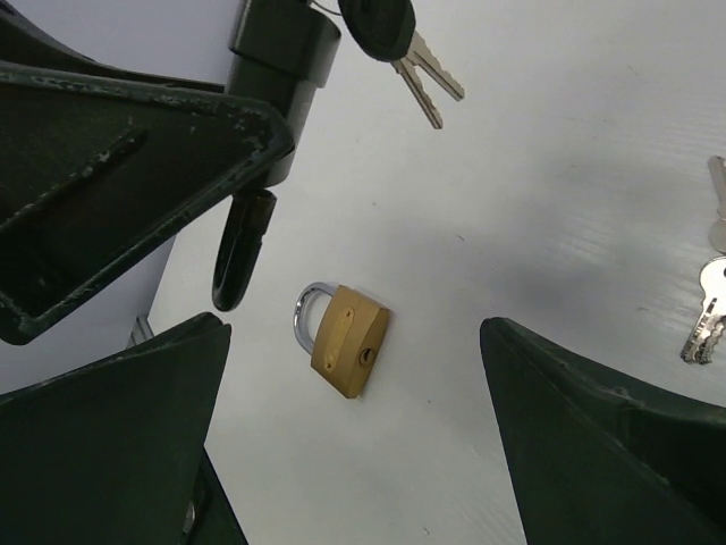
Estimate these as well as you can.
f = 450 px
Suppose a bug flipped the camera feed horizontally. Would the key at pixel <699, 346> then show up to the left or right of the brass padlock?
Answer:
left
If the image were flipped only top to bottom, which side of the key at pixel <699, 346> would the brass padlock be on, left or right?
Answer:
left
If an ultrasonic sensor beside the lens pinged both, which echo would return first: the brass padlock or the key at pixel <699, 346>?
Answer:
the key
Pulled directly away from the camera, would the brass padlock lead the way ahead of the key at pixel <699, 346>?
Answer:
yes
